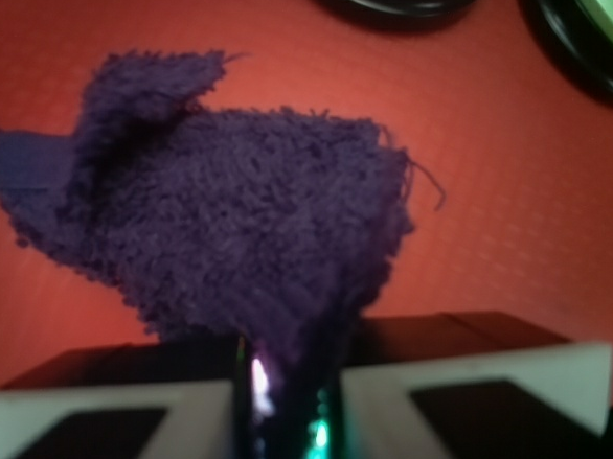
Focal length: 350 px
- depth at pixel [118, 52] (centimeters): 12.2
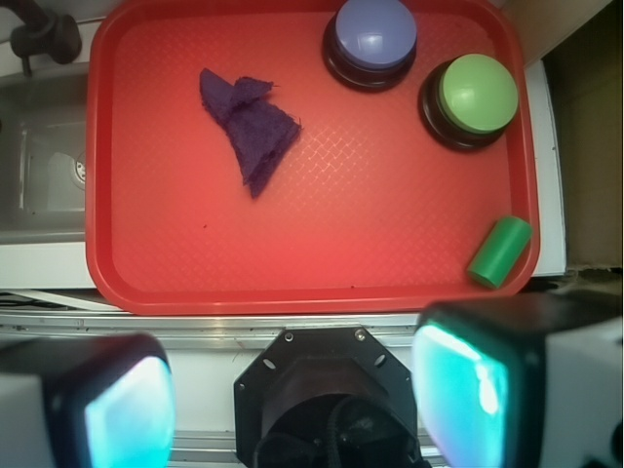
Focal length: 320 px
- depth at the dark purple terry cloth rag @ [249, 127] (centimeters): 28.0
